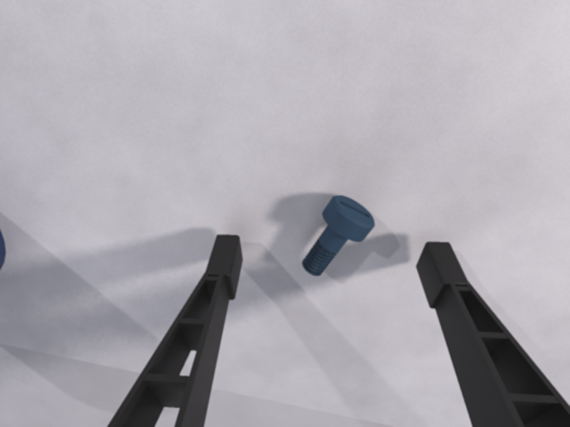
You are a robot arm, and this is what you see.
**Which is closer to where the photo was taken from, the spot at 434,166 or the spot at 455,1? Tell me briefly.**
The spot at 455,1, by the look of it.

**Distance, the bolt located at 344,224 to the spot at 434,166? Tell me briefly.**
Somewhere around 4.2 cm.

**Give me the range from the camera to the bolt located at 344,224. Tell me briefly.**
10.9 cm.

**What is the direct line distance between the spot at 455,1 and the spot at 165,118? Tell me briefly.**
roughly 9.9 cm

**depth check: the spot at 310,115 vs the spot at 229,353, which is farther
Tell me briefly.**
The spot at 229,353 is the farther one.

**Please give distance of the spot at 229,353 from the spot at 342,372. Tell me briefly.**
About 6.7 cm apart.

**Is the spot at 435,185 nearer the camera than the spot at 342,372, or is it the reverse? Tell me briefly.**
The spot at 435,185 is closer.

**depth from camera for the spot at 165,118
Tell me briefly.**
Approximately 11.1 cm.

